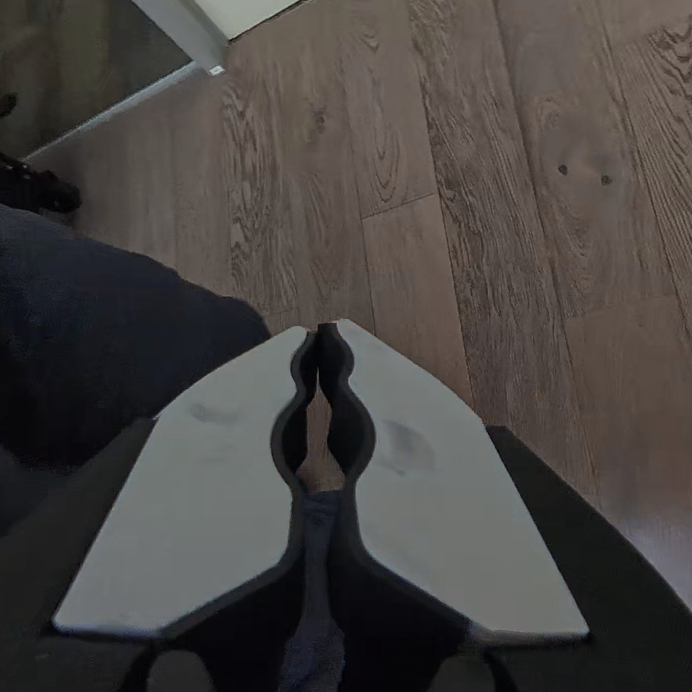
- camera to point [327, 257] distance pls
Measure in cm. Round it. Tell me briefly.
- Looks like 118 cm.
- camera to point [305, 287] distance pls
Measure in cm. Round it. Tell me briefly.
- Looks like 119 cm.
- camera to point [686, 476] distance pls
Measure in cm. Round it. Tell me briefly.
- Looks like 82 cm.
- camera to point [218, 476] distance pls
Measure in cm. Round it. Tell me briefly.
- Looks like 8 cm.
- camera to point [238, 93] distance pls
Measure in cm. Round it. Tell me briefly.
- Looks like 141 cm.
